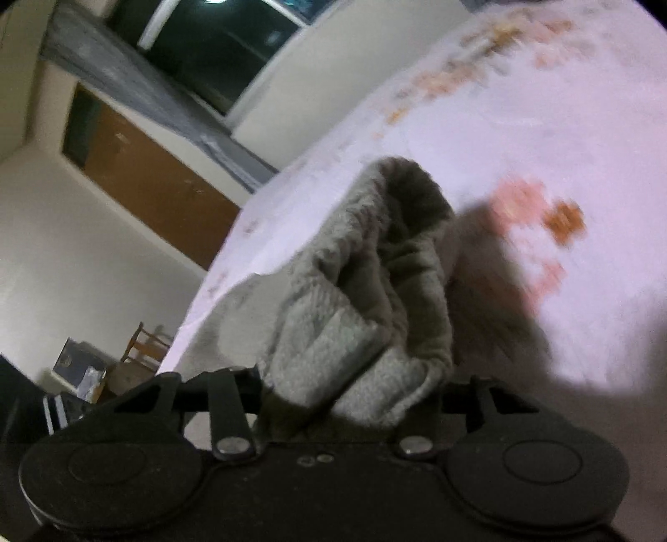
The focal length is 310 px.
Operator: How far into the scene is point <506, 470>, counting from the camera? Answer in a sentence.
Robot: From where the picture was taken, point <506, 470> is about 4.4 centimeters away.
Operator: camera to point <326, 436> distance pls
Answer in a sentence.
Robot: Point <326, 436> appears at a camera distance of 9.0 centimeters.
Operator: Point <225, 248> is how far from the camera? Answer in a sentence.
Robot: The depth of point <225, 248> is 124.7 centimeters.
